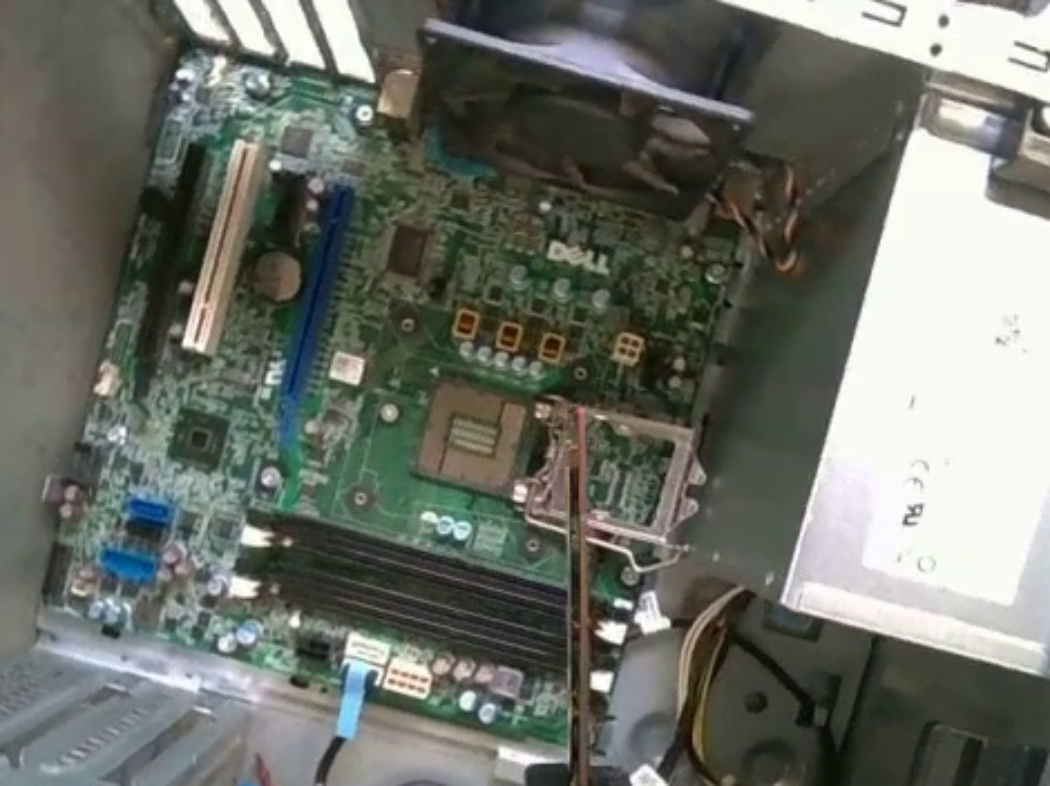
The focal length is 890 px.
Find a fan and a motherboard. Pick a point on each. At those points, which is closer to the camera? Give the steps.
Fan: at (575, 88), depth ≈ 23.9 cm
Motherboard: at (307, 487), depth ≈ 37.0 cm
Compare the depths: 23.9 < 37.0
Answer: fan
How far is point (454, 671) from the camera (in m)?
0.365
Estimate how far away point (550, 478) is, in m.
0.365
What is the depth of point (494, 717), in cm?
37.4
